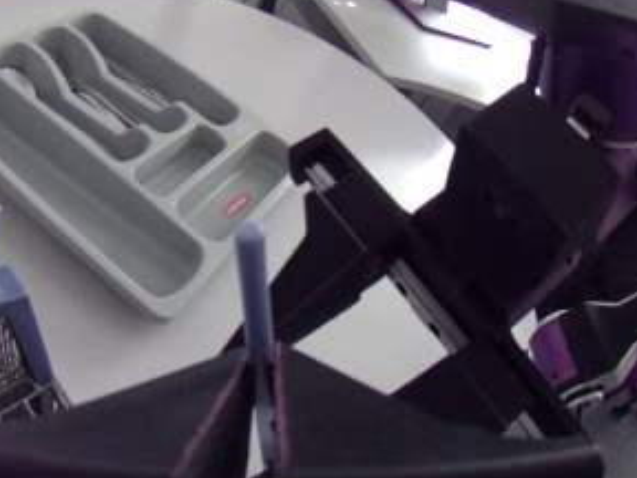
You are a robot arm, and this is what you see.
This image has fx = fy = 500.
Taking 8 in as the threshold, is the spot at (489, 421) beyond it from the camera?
No
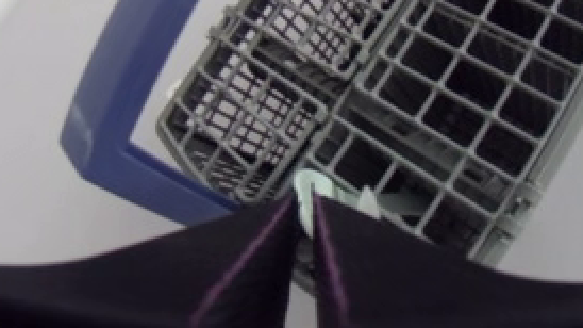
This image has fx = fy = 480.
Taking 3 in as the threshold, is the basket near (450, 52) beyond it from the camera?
Yes
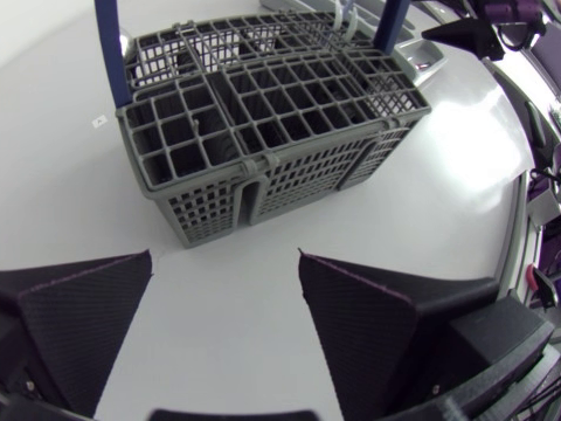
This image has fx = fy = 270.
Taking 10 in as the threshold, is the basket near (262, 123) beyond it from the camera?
No
